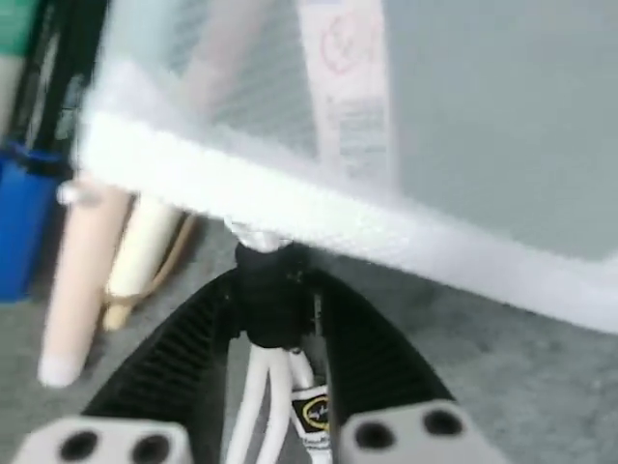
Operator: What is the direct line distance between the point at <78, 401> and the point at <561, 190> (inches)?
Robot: 5.9 inches
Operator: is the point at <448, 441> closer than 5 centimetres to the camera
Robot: no
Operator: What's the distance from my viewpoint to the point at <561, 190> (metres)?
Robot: 0.104 metres
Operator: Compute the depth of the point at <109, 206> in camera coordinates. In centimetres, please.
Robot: 10.1 centimetres
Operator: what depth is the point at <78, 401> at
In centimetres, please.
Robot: 13.7 centimetres
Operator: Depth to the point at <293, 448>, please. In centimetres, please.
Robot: 14.4 centimetres
